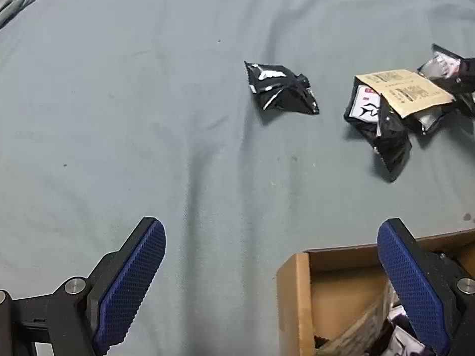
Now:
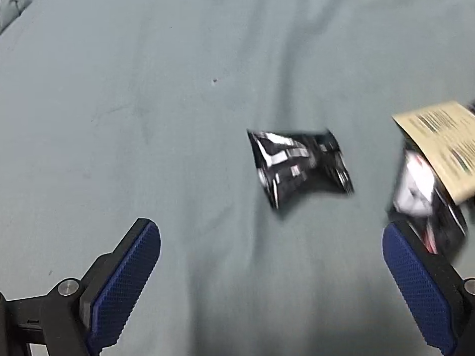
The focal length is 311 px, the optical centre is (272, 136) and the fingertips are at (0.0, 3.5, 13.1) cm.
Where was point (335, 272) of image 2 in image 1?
[305, 165]
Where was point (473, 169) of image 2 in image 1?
[415, 98]
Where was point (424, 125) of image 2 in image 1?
[377, 78]
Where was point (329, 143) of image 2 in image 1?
[303, 80]
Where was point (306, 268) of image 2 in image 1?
[282, 158]
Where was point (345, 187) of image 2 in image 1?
[313, 109]
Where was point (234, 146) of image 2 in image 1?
[232, 81]
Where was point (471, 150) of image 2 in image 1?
[414, 89]
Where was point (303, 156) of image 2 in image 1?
[284, 78]
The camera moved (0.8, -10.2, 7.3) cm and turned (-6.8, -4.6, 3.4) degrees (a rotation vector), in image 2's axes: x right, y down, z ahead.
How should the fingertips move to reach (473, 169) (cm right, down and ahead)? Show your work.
In image 1: (415, 98)
Lens distortion: too large to triangulate
Depth by eye ≈ 19.3 cm
Right of the camera ≈ 14.8 cm
Down from the camera ≈ 2.5 cm
From the fingertips = (right, down, depth) - fingertips = (14.8, 2.5, 19.3) - (0.0, 3.5, 13.1) = (14.8, -1.0, 6.2) cm
Between the fingers? no
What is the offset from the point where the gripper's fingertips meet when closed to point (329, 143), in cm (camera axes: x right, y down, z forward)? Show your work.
In image 1: (303, 80)
Lens distortion: small
Corrected for the turn = (303, 80) rotated by (6.8, 4.6, -3.4) degrees = (325, 37)
Parallax in y = 37 - 143 = -106 px
Pixels from centre = 37 - 136 = -99 px
Depth = (focal length · move down - pixels from centre · move ahead) / parallax = (311 · (-10.2) - (-99) · 7.3) / (-106) = (-3172.2 - (-722.7)) / (-106) = -2449.5 / (-106) = 23.1 cm
Right of the camera = (x - centre x) · depth / focal length = (329 - 272) · 23.1 / 311 = 4.2 cm
Down from the camera = (y - centre y) · depth / focal length = (143 - 136) · 23.1 / 311 = 0.5 cm
From the fingertips = (right, down, depth) - fingertips = (4.2, 0.5, 23.1) - (0.0, 3.5, 13.1) = (4.2, -3.0, 10.0) cm
Between the fingers? no
